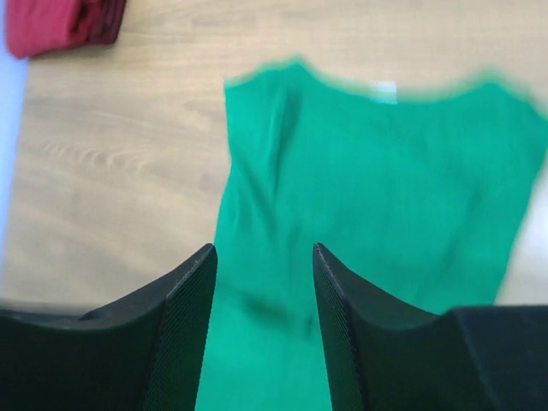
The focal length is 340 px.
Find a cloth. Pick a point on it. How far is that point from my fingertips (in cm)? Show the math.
Where the fingertips would meet: at (262, 251), depth ≈ 14.9 cm
Cloth: at (412, 187), depth ≈ 24.5 cm
Ahead = object depth - fingertip depth = 24.5 - 14.9 = 9.6 cm
Right of the fingertips ≈ 10.6 cm
Down from the fingertips ≈ -3.4 cm
Total distance = √(ahead² + right² + down²) = √(9.6² + 10.6² + (-3.4)²) = 14.7 cm
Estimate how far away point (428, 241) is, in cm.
23.9
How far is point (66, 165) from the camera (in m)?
0.47
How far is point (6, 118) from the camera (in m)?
0.57
